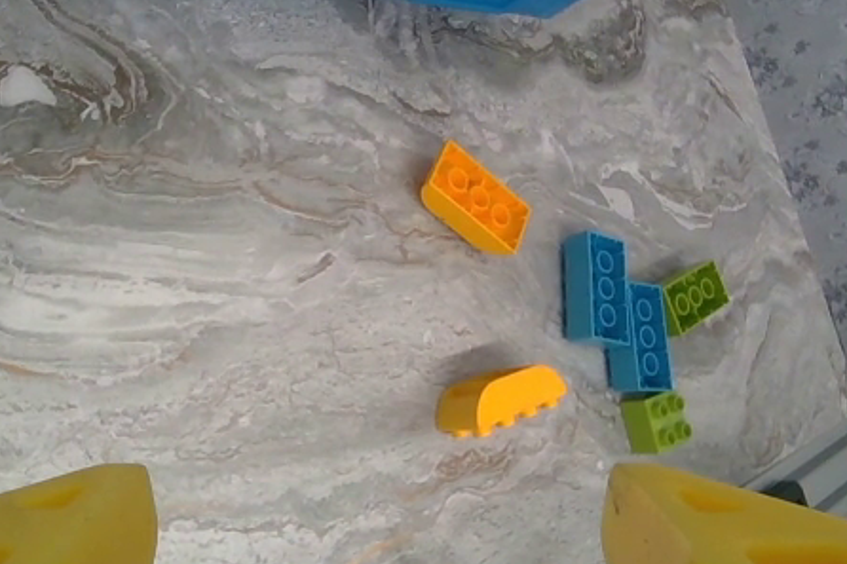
Q1. Is the blue brick at (593, 257) more or less of a hazard to an arm working on the right side of the view than to one on the left?
A1. more

Q2. If this photo were turned upside down, which would then appear higher in it: the blue brick at (593, 257) or the small orange arched plastic brick at (483, 403)?
A2. the small orange arched plastic brick

